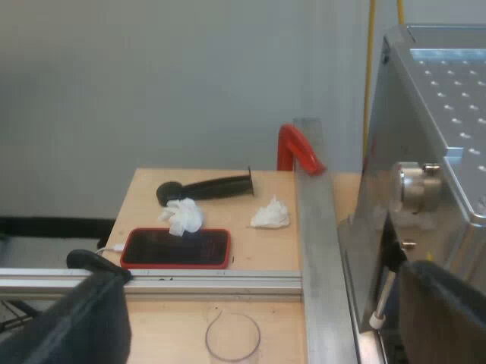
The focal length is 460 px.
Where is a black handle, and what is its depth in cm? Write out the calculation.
Location: (205, 187)
Endpoints: (156, 196), (252, 180)
Size in the image = √((252 - 156)² + (196 - 180)²) = 97 px
Actual size ≈ 15.2 cm
Depth = focal length × actual size / size in the image = 460 × 15.2 / 97 = 72.1 cm
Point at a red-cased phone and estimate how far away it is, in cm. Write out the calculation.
Location: (176, 248)
Endpoints: (123, 249), (230, 249)
Size in the image = 230 - 123 = 107 px
Actual size ≈ 14.7 cm
Depth = focal length × actual size / size in the image = 460 × 14.7 / 107 = 63.2 cm
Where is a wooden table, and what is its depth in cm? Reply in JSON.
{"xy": [262, 186], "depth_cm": 75.1}
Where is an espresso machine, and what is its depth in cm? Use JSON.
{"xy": [437, 144], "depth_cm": 29.7}
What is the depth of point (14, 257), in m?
1.503
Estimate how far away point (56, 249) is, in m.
1.525
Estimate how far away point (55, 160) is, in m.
1.187
